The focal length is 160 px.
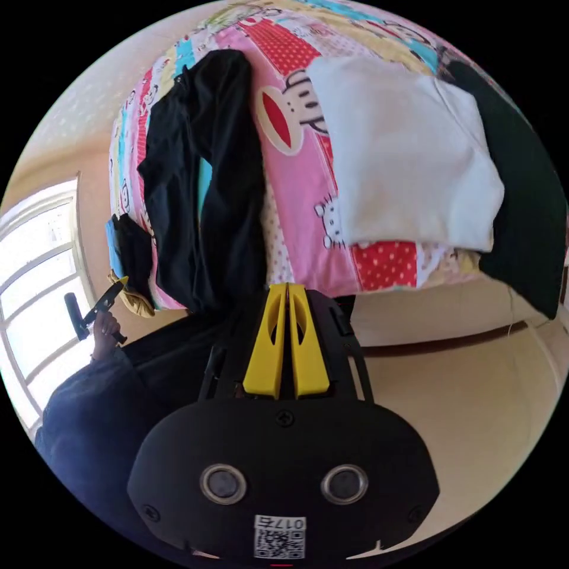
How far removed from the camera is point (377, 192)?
17.0 centimetres

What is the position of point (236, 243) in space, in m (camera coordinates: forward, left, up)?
(0.338, 0.103, 0.104)

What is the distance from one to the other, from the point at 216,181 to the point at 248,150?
8.7 centimetres

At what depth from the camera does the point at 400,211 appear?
170 mm

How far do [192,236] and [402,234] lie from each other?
0.47 meters

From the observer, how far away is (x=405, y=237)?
0.610ft

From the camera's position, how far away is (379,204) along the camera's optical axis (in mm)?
176

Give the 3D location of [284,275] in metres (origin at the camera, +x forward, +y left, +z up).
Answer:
(0.332, -0.002, 0.032)

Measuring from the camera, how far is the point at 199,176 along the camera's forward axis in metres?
0.32

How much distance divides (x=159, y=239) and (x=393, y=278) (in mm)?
683

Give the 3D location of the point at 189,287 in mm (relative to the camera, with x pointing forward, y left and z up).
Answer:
(467, 293, 12)

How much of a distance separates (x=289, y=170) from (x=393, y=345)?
105.1 cm

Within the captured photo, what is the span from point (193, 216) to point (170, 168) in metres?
0.19

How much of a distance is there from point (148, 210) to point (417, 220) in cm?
74.6

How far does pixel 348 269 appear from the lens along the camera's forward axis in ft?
0.89

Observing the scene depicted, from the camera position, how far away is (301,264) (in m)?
0.30

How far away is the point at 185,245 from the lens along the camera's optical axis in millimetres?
426

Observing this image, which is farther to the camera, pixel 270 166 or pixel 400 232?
pixel 270 166

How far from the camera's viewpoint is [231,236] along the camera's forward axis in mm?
337

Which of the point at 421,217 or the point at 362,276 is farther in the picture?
the point at 362,276

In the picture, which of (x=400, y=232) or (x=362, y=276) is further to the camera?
(x=362, y=276)
